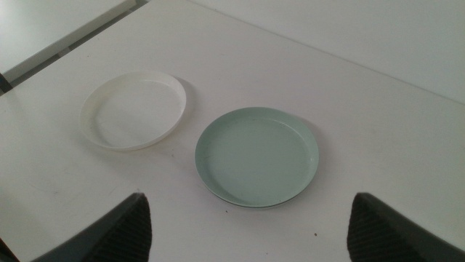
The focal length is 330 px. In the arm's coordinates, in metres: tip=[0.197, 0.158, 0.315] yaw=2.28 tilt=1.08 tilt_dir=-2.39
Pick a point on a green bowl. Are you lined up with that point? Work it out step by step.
Green bowl: at (253, 157)
Spot straight below the gripper: below the picture
Offset right in the picture ≈ 0.004 m
Offset up in the picture ≈ 0.255 m
Picture right, in the arm's axes = (cos(yaw), sin(yaw)) = (cos(2.28), sin(2.28)) = (-0.651, 0.759)
Picture up, in the arm's axes = (-sin(yaw), cos(yaw)) = (-0.759, -0.651)
Move = offset right × picture right + offset up × picture up = 0.004 × (-0.651, 0.759) + 0.255 × (-0.759, -0.651) = (-0.196, -0.163) m
Target = tip + move = (0.197, 0.158) + (-0.196, -0.163) = (0.001, -0.005) m
Length of the move = √((-0.196)² + (-0.163)²) = 0.255 m
Lined up (within 0.02 m)? 0.255 ≥ 0.02, so no
